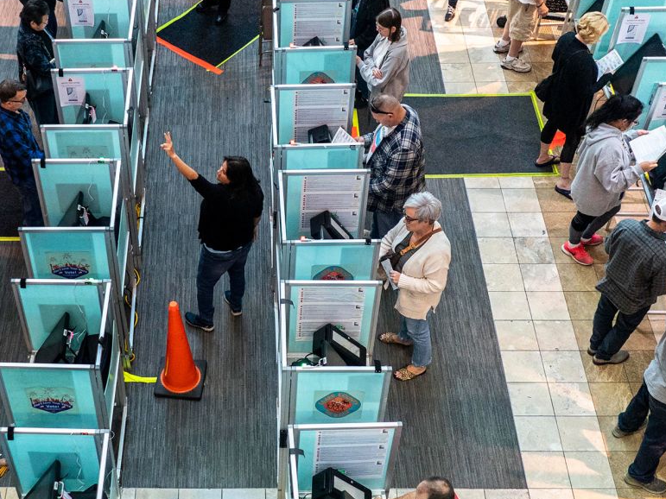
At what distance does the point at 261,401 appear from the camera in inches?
265

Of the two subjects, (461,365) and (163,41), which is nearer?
(461,365)

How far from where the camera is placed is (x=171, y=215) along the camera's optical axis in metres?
8.09

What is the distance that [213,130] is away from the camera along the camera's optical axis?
8.92 metres

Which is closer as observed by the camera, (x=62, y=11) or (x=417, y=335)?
(x=417, y=335)

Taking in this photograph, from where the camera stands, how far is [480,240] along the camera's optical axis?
8051mm

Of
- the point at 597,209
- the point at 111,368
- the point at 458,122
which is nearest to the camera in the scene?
the point at 111,368

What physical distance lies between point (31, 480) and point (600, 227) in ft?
15.7

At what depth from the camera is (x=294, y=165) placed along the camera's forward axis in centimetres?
681

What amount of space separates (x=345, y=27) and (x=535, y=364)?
3.22 m

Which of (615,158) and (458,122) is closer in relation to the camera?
(615,158)

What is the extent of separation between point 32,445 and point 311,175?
2.52m

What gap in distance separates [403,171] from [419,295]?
107 cm

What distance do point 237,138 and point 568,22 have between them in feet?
10.9

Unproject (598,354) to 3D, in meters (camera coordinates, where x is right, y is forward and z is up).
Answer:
(1.87, 7.14, -0.75)

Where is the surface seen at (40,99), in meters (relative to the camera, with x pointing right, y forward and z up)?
(-2.42, 7.86, 1.25)

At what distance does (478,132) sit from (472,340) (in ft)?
8.27

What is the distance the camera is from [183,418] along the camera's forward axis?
6.55 m

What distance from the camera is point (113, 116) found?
7.40 m

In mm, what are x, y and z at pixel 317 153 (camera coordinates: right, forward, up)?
(-116, 6762, 663)

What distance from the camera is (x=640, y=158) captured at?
726 centimetres

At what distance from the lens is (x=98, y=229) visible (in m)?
5.90

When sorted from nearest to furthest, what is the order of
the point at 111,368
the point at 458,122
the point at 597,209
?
1. the point at 111,368
2. the point at 597,209
3. the point at 458,122
